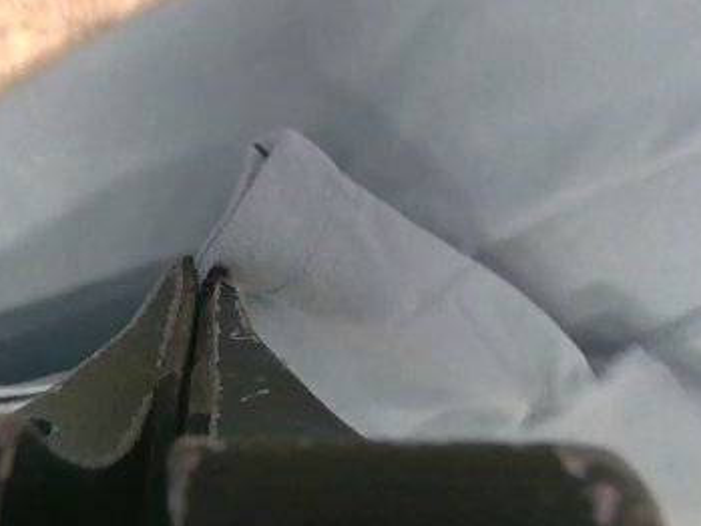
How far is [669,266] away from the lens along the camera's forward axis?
0.25 m

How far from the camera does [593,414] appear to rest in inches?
9.86

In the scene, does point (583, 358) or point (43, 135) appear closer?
point (43, 135)

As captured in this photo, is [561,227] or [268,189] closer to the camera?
[268,189]

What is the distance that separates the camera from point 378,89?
0.676ft

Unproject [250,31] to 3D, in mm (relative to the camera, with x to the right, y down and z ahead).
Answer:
(-25, -58, 192)

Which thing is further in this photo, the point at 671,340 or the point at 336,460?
the point at 671,340

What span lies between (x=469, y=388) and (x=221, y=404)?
15.2cm

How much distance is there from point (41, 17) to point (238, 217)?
0.07 m

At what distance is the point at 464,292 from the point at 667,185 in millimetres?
69

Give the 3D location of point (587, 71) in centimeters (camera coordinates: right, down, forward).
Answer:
(6.2, -5.1, 21.5)

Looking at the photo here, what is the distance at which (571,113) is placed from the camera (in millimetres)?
220

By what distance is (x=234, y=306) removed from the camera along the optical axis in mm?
119

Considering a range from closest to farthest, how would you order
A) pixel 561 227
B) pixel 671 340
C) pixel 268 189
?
pixel 268 189, pixel 561 227, pixel 671 340

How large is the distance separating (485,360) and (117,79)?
0.12 meters

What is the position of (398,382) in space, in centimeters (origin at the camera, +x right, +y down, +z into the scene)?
(1.2, 3.2, 22.2)

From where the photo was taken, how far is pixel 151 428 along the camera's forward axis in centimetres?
7.7

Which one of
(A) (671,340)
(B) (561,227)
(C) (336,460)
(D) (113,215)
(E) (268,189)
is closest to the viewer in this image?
(C) (336,460)

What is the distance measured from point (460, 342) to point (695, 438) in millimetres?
95

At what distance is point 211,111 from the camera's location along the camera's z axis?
0.653 ft

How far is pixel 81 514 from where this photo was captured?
0.04m

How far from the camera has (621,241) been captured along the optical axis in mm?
241

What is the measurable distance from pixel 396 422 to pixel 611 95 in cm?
10.8
